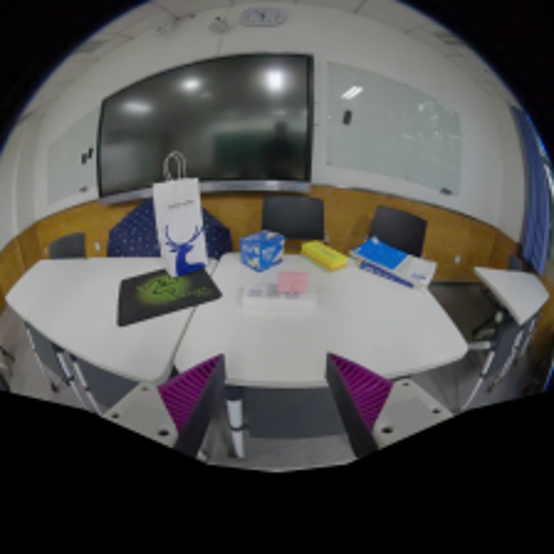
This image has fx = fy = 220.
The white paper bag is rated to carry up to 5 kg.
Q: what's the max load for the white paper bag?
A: The white paper bag can carry up to 5 kg.
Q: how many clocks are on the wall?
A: There is one clock on the wall.
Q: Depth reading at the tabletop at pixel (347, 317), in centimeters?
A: about 49.2 centimeters
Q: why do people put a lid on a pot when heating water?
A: To heat it faster
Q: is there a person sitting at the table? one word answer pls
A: No
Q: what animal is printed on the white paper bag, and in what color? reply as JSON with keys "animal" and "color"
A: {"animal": "deer", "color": "blue"}
